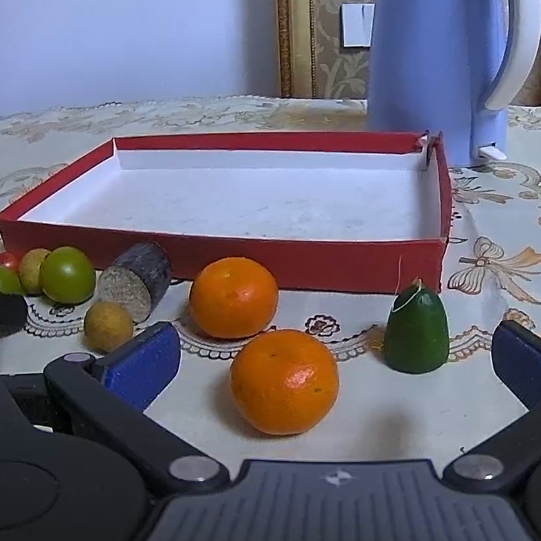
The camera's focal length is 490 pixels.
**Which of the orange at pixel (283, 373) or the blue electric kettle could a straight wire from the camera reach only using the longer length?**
The blue electric kettle

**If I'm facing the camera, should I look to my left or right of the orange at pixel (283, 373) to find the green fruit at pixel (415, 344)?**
Left

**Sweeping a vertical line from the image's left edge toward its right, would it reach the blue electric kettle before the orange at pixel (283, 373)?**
No

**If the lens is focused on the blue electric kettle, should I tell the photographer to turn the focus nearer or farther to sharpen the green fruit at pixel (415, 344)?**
Nearer

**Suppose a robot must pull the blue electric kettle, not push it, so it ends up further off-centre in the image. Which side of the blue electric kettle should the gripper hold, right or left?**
Right

